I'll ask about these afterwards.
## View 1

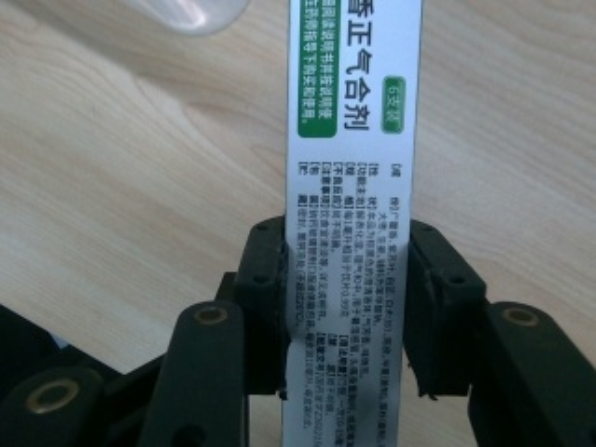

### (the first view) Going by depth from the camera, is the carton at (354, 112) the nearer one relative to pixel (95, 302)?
yes

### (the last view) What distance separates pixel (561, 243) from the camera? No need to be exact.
around 196 mm

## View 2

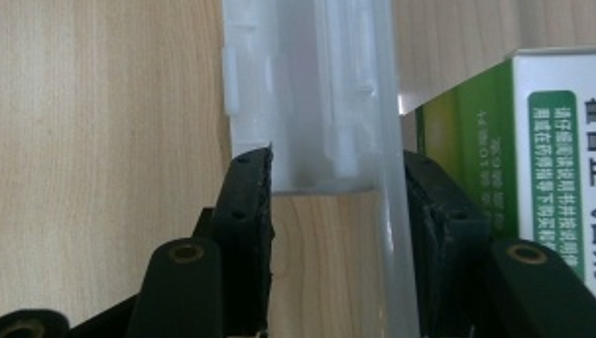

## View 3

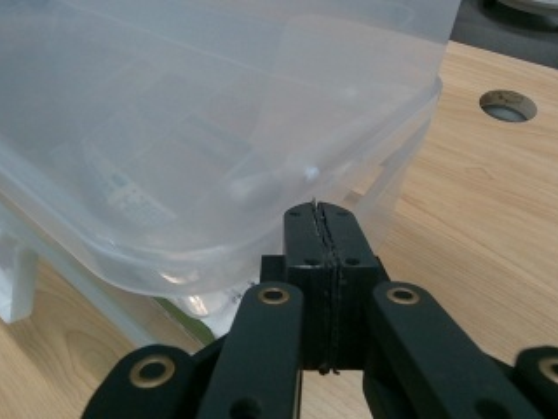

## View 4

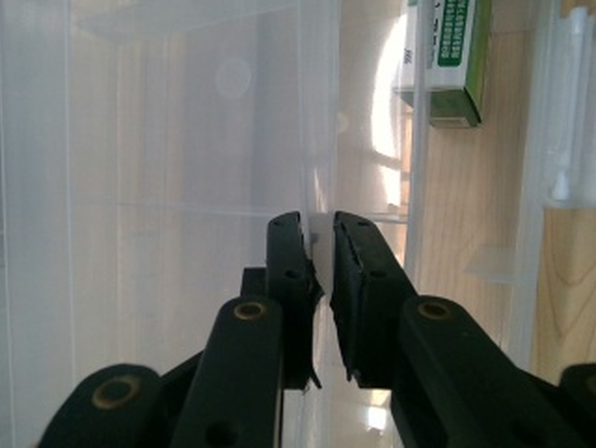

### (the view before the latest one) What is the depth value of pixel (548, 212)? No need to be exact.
around 275 mm

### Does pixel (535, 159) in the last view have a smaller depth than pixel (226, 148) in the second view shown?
yes

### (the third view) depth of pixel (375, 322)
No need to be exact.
around 70 mm

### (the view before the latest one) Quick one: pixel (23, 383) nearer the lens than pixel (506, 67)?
yes

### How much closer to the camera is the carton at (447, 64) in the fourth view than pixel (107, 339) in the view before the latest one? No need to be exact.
83 mm

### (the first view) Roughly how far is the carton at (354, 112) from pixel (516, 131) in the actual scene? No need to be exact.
around 142 mm

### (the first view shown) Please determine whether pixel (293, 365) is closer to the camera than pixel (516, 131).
yes

